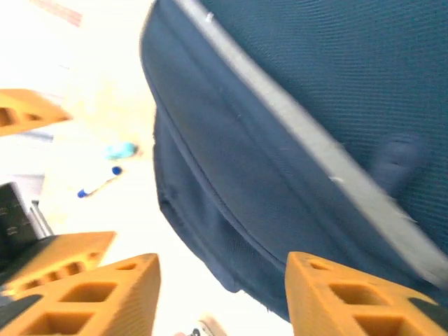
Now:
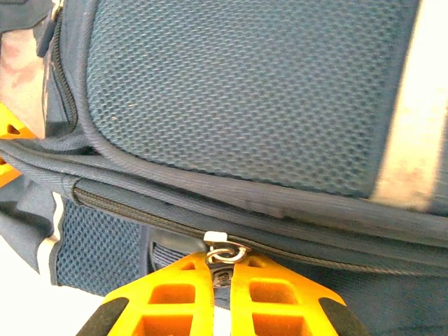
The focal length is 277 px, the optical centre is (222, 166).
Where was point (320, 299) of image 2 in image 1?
on the gripper
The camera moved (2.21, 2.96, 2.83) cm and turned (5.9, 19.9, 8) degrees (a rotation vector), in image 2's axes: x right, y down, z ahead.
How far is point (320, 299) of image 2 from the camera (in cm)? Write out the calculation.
In image 1: it moves with the camera, so can't triangulate
Depth by eye ≈ 6.3 cm
